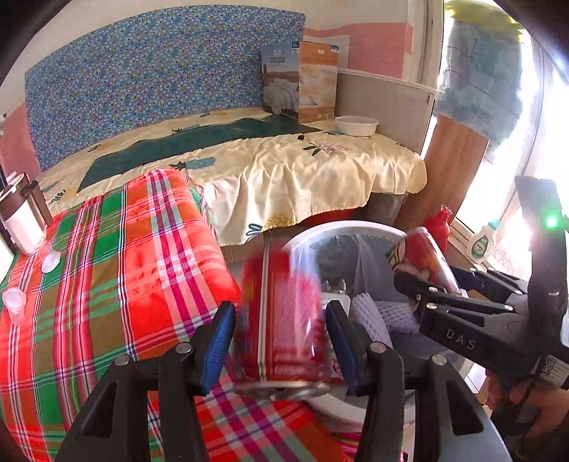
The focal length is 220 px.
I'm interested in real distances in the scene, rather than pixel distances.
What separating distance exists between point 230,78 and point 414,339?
5.097 feet

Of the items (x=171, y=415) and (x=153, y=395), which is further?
(x=153, y=395)

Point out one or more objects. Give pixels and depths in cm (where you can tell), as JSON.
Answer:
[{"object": "plaid-covered table", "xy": [107, 284], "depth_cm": 18.1}, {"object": "bed", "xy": [285, 167], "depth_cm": 58.7}, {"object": "white trash bin", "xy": [341, 227], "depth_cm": 27.3}, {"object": "white mug", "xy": [21, 220]}]

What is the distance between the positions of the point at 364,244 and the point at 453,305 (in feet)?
0.607

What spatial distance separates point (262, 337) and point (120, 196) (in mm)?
379

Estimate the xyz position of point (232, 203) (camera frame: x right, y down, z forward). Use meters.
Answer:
(-0.131, -0.119, 0.555)

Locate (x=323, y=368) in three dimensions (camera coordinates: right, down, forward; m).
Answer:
(0.019, 0.054, 0.088)

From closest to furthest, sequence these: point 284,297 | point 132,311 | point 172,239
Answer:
point 284,297
point 132,311
point 172,239

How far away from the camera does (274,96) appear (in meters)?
1.121

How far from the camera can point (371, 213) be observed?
3.434 feet

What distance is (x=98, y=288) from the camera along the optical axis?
0.176m

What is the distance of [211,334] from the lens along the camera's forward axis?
86 millimetres

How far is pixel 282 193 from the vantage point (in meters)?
0.610

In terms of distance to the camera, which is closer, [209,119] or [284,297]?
[284,297]

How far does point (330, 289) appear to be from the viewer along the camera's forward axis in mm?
283

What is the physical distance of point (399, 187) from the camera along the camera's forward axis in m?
0.781

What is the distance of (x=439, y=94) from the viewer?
2.366ft

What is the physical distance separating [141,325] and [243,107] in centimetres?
150.3
